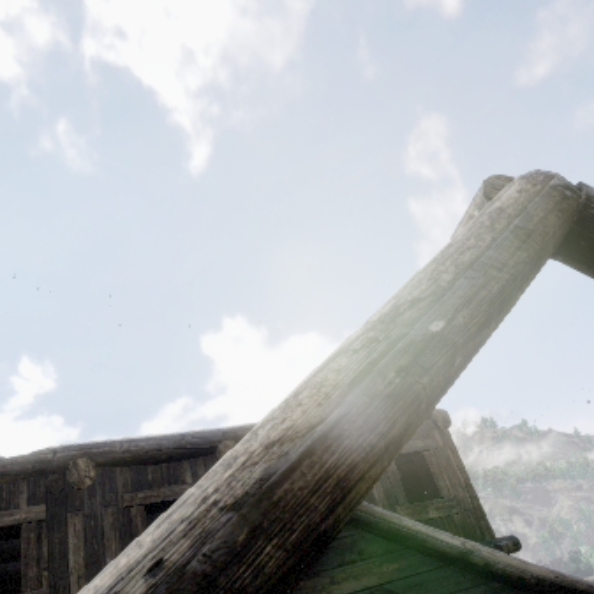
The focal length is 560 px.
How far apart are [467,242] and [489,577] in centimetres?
564

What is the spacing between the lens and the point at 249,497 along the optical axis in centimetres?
152

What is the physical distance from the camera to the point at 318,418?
175cm

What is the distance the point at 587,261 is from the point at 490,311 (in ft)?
4.10

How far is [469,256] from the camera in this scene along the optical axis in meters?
2.48

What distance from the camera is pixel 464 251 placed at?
2523 millimetres

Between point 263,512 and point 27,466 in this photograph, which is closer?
point 263,512

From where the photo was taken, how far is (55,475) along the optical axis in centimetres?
817

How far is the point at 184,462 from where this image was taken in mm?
9076

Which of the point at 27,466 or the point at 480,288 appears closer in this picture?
the point at 480,288

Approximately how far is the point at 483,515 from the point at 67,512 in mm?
7145

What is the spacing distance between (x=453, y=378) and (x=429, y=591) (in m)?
5.26

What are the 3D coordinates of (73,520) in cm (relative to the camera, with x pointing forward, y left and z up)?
(802, 320, -323)

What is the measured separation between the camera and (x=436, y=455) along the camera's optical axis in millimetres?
10583

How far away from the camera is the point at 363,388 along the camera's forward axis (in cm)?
186

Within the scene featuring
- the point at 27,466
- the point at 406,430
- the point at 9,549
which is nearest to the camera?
the point at 406,430

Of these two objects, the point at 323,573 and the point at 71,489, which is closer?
the point at 323,573

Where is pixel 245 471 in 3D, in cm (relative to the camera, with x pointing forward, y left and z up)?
(161, 15, -51)

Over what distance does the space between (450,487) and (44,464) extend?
22.8 feet

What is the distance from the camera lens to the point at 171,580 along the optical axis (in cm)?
134

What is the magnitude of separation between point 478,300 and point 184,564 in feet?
4.98

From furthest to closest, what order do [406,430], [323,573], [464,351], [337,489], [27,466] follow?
[27,466], [323,573], [464,351], [406,430], [337,489]

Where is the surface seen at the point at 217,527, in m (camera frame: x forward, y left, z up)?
(1.45, 0.21, -0.61)
